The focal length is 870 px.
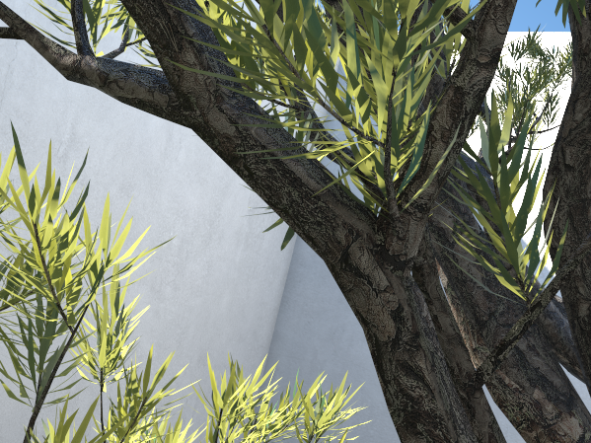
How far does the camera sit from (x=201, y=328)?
15.2 feet

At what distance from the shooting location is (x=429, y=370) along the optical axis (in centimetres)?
22

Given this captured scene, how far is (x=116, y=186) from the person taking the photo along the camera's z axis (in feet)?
13.0

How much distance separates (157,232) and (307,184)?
4.07 m

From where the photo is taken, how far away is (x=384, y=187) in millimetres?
207

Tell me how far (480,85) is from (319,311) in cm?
492

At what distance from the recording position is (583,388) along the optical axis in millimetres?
4267

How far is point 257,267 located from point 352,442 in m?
1.12

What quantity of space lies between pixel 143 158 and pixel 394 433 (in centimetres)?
200

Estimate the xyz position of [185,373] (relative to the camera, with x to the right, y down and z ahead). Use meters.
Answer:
(-0.58, 0.80, 4.56)

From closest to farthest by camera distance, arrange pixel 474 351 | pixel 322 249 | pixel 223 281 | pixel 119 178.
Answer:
1. pixel 322 249
2. pixel 474 351
3. pixel 119 178
4. pixel 223 281

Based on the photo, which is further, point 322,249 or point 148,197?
point 148,197

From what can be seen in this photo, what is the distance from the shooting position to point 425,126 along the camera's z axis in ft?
0.67

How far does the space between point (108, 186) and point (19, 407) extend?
1.05 m

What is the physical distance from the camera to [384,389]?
0.22 metres

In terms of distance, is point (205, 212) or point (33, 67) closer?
point (33, 67)

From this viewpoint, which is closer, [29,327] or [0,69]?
[29,327]

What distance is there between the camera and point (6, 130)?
341 centimetres

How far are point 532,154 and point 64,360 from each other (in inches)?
103

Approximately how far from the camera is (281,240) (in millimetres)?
5162

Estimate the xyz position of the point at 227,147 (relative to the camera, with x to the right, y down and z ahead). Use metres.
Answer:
(-0.02, -0.02, 0.22)

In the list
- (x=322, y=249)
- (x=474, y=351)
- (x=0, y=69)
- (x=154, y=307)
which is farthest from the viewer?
(x=154, y=307)

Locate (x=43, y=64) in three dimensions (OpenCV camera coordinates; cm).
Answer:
(-102, -63, 353)
